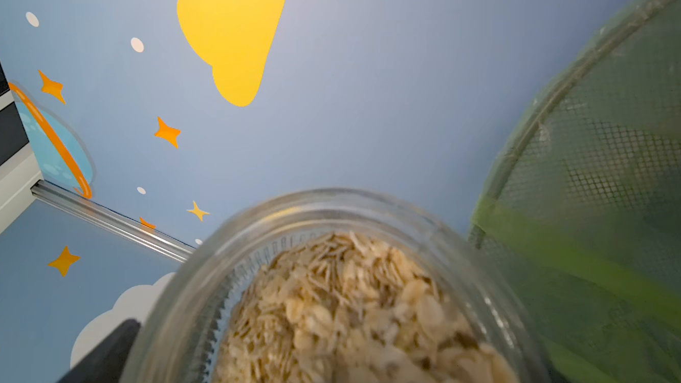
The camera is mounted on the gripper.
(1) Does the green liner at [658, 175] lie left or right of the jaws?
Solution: right
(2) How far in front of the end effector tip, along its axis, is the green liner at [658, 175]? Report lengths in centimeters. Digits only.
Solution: 10.6
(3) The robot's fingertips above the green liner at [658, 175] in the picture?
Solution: no
